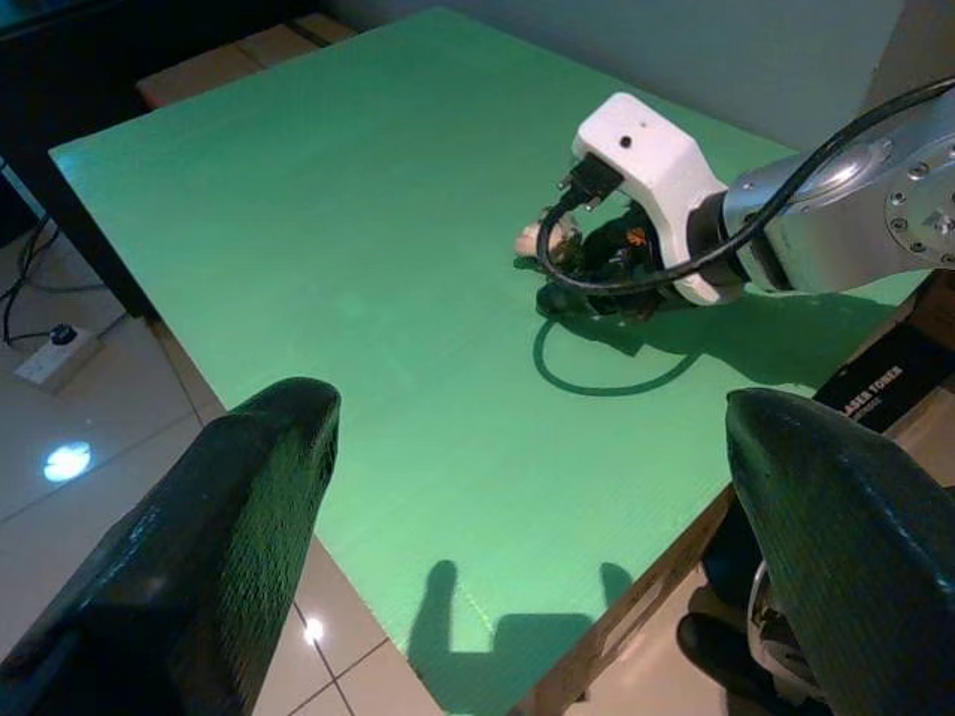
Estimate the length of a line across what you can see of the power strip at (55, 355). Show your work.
Physical size: about 7.4 cm
Endpoints: (44, 345), (75, 373)
Size in the image = sqrt((75 - 44)^2 + (373 - 345)^2) = 42 px
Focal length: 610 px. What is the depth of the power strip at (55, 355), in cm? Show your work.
Distance from the camera = focal length * physical size / size in the image = 610 * 7.4 / 42 = 107.5 cm
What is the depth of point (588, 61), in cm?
62.4
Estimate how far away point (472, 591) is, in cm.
28.2
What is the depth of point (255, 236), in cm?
45.5
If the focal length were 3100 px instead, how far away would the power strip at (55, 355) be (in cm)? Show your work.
Distance from the camera = focal length * physical size / size in the image = 3100 * 7.4 / 42 = 546.2 cm
